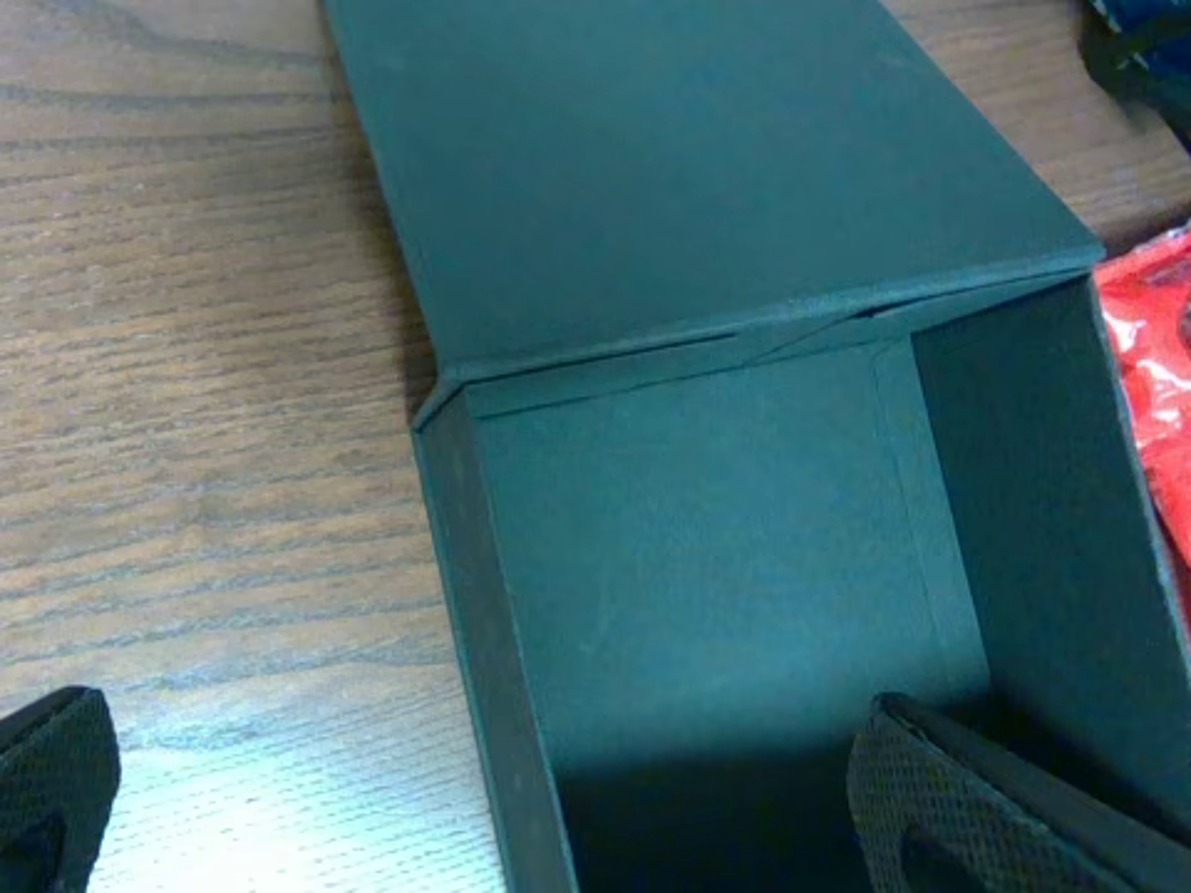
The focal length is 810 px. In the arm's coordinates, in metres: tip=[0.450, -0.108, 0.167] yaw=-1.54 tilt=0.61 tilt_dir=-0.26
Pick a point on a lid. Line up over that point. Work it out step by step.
Lid: at (678, 172)
Where the gripper would land: (367, 613)
Offset right in the image ≈ 0.085 m
Offset up in the image ≈ 0.133 m
Image right, in the arm's axes = (cos(yaw), sin(yaw)) = (cos(-1.54), sin(-1.54)) = (0.031, -1.000)
Image up, in the arm's axes = (-sin(yaw), cos(yaw)) = (1.000, 0.031)
Move = offset right × image right + offset up × image up = 0.085 × (0.031, -1.000) + 0.133 × (1.000, 0.031) = (0.136, -0.081) m
Target = tip + move = (0.450, -0.108) + (0.136, -0.081) = (0.586, -0.189) m
Length of the move = √(0.136² + (-0.081)²) = 0.158 m
Lined up already (within 0.02 m)? 0.158 ≥ 0.02, so no
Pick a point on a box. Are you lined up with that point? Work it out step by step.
Box: at (782, 487)
Where the gripper would land: (367, 613)
Offset right in the image ≈ 0.151 m
Offset up in the image ≈ 0.044 m
Image right, in the arm's axes = (cos(yaw), sin(yaw)) = (cos(-1.54), sin(-1.54)) = (0.031, -1.000)
Image up, in the arm's axes = (-sin(yaw), cos(yaw)) = (1.000, 0.031)
Move = offset right × image right + offset up × image up = 0.151 × (0.031, -1.000) + 0.044 × (1.000, 0.031) = (0.049, -0.150) m
Target = tip + move = (0.450, -0.108) + (0.049, -0.150) = (0.499, -0.258) m
Length of the move = √(0.049² + (-0.150)²) = 0.158 m
Lined up (within 0.02 m)? 0.158 ≥ 0.02, so no
